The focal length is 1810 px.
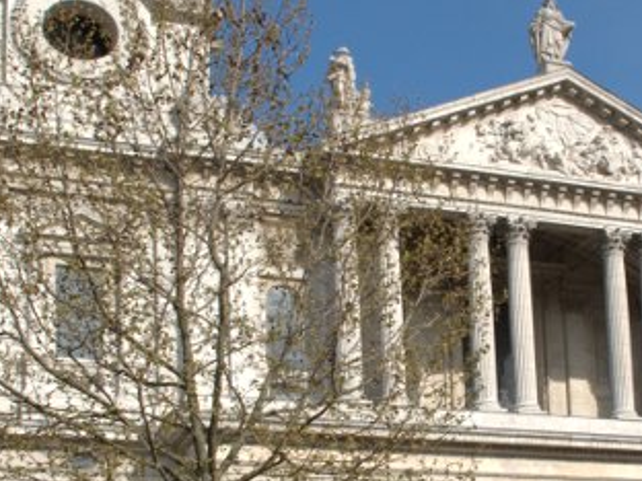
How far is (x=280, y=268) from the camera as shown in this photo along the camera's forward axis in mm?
27211

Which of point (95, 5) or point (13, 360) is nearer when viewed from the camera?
point (13, 360)

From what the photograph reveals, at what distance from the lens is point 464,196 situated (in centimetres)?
4962

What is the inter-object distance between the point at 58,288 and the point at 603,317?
31516 millimetres

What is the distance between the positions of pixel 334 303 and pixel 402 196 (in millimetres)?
3790

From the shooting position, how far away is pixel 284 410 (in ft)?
89.9

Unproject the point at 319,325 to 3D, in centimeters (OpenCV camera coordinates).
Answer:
(-1, 129, 2739)

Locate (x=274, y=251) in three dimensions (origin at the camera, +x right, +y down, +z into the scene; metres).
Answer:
(-0.68, 0.17, 26.95)

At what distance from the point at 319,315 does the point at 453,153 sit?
22789mm

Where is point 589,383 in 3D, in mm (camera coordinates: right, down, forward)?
(8152, 4345, 54718)

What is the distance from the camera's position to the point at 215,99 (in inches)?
1060

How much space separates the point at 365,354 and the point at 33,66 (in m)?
6.66

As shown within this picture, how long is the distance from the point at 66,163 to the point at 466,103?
24672mm

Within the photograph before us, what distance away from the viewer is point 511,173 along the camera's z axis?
1971 inches

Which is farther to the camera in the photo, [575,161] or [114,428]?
[575,161]

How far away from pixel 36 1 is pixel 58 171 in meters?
25.6

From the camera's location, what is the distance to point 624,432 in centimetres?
4891

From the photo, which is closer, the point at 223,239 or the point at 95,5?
the point at 223,239

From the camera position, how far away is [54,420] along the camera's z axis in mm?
25425

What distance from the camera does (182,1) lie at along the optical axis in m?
27.4

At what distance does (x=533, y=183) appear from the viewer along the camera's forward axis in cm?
5056
